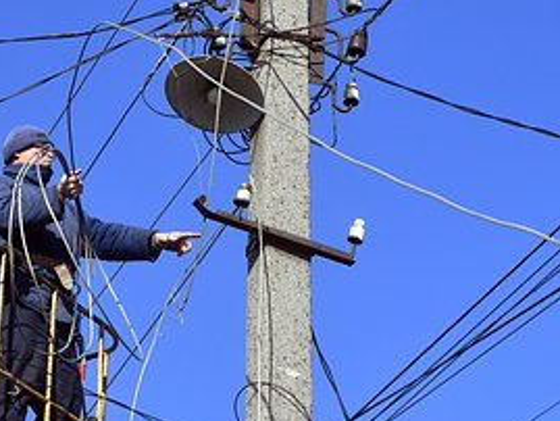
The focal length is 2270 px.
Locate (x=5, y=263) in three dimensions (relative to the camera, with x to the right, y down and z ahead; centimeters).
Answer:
(-137, 26, 1130)

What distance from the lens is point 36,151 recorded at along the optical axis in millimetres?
11879

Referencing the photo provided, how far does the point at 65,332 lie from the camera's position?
11706mm

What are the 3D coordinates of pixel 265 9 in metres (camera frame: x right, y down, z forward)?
(-0.08, -1.07, 12.15)

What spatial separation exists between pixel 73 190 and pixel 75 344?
82cm

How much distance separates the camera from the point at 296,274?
11.4 m

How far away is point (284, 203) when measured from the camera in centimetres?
1152

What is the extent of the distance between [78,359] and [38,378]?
1.32 feet

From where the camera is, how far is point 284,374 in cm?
1105

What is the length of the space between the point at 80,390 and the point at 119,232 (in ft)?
2.95

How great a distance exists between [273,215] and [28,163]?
135cm

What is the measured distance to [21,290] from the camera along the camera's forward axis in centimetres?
1153

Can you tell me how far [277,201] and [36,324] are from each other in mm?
1369

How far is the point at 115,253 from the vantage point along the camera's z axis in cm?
1207

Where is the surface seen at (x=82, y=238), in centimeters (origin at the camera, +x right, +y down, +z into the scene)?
(-104, 15, 1194)

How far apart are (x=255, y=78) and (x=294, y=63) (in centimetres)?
25

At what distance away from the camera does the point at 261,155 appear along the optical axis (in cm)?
1166

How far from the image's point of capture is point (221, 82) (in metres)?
11.8
